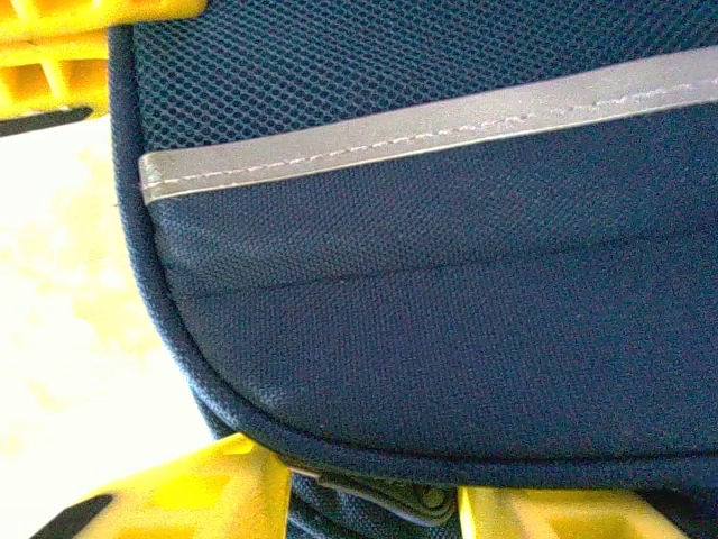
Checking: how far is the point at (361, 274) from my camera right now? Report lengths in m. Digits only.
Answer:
0.081
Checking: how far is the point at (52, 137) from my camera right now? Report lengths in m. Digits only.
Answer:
0.276
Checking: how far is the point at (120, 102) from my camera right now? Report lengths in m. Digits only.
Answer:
0.082
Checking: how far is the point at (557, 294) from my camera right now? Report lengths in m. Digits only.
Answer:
0.078
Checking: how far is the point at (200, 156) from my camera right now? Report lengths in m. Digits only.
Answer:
0.083
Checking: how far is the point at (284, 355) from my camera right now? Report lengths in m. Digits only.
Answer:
0.075
